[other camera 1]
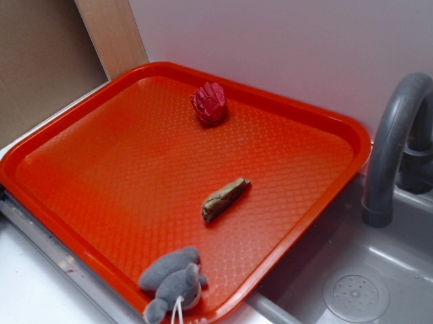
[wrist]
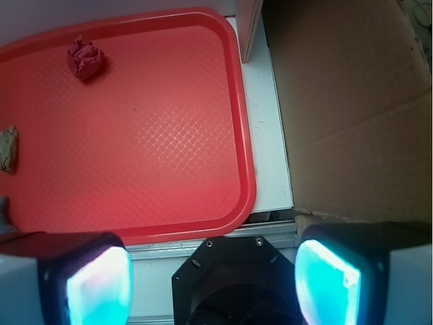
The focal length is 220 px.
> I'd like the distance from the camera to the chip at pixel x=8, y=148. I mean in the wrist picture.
The depth is 30.3 centimeters.
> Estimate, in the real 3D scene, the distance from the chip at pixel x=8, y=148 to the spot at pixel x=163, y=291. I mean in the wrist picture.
About 30.2 centimeters.
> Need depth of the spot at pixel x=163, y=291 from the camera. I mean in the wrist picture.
Roughly 29.6 centimeters from the viewpoint.
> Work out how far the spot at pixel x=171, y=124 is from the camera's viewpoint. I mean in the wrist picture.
Close to 31.7 centimeters.
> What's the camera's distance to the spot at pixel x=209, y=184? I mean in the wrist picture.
Looks like 31.0 centimeters.
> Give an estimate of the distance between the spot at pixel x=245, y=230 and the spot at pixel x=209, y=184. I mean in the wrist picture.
Close to 8.0 centimeters.
